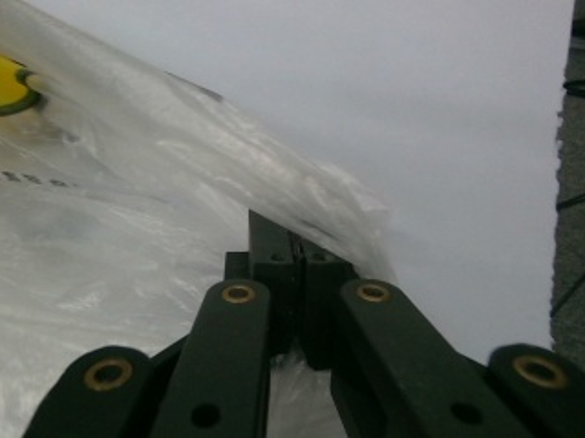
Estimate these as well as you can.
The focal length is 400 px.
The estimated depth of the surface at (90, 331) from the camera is 0.102 m.
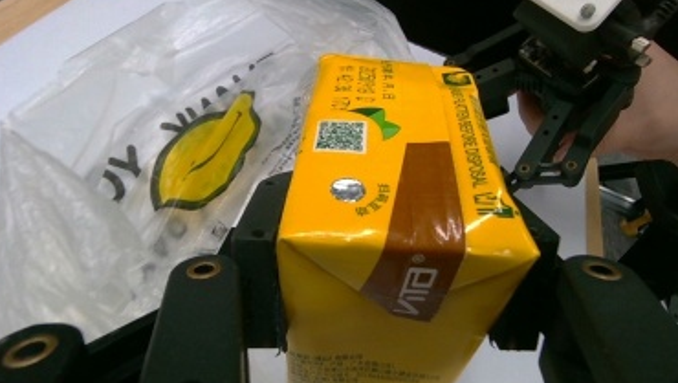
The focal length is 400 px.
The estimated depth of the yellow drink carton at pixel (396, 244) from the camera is 0.066 m.
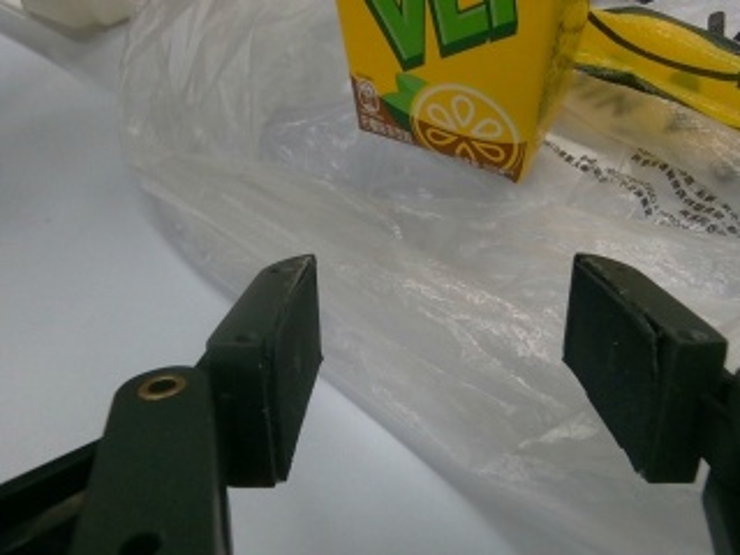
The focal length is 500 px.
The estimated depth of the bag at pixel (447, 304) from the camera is 0.170 m.
